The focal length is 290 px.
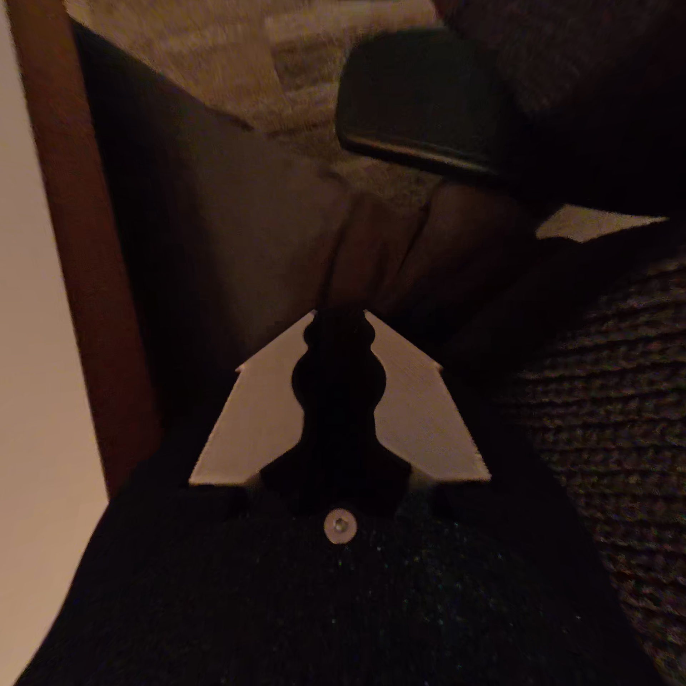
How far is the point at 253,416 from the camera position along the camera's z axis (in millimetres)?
79

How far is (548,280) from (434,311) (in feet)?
0.168

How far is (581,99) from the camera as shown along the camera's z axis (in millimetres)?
93

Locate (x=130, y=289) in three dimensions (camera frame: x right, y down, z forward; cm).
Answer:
(-8.6, -2.2, 11.7)

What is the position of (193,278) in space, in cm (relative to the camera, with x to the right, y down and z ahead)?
(-7.7, -3.3, 14.8)

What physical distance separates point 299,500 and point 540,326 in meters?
0.120

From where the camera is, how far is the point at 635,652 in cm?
4.2

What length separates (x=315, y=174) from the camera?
173 mm

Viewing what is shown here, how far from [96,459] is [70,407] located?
0.018m

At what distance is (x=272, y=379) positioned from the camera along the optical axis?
0.299ft

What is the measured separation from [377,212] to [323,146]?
837 mm

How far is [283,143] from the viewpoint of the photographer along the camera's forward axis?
2.759 feet

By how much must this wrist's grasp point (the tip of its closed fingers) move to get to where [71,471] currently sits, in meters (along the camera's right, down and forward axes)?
(-0.082, 0.053, -0.066)

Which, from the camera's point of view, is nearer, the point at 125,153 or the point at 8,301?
the point at 8,301

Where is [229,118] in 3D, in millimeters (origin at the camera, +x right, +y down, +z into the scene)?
(-68, -134, 172)

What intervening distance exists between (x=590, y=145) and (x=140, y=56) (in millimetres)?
1282

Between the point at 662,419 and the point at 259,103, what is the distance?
111.8 cm

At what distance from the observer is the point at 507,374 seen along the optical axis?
0.365 ft

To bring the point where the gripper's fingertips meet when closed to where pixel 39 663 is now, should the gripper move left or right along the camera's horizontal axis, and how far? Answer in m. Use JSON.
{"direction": "left", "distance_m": 0.043}

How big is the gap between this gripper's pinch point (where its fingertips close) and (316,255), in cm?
3.9

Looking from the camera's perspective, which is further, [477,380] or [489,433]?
[477,380]

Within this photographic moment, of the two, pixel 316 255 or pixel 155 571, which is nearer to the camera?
pixel 155 571

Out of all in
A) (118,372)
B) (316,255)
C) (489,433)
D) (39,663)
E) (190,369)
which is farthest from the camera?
(316,255)

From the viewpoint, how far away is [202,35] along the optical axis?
871 millimetres

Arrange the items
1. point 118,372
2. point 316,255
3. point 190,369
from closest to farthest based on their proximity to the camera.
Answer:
point 118,372 → point 190,369 → point 316,255

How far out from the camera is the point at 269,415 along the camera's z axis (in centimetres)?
7.9

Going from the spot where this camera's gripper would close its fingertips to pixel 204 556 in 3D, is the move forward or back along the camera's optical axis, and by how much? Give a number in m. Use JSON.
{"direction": "back", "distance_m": 0.105}
